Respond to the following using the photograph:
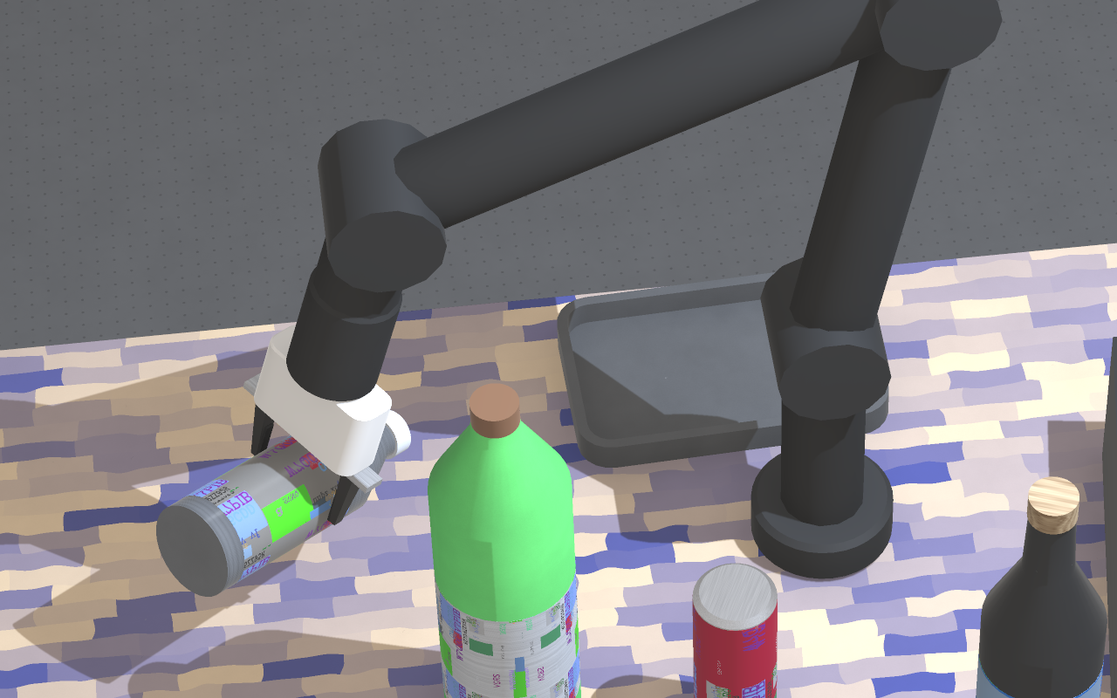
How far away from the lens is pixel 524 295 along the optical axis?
4.01 m

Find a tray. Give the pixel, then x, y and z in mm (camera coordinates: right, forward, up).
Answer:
(674, 372), at (80, 3129, -17)

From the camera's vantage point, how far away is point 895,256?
4032 mm

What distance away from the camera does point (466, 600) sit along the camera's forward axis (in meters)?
2.79

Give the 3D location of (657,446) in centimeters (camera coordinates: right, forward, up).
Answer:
(6.7, 306.8, -6.6)

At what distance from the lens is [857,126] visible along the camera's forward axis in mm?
2734

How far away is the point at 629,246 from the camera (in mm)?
4050

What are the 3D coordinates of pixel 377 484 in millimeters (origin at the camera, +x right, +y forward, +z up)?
(-115, 2892, -86)

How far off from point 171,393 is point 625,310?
0.32 meters

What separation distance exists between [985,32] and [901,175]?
0.14 metres

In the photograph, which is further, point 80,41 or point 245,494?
point 80,41

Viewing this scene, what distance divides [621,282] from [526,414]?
3.014 ft

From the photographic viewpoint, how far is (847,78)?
13.720 ft

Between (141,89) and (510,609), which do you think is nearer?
(510,609)

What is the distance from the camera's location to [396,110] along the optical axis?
164.25 inches

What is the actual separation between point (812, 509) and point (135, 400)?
19.14 inches

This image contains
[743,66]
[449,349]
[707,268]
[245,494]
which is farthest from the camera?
[707,268]

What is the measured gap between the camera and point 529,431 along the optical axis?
8.984 ft
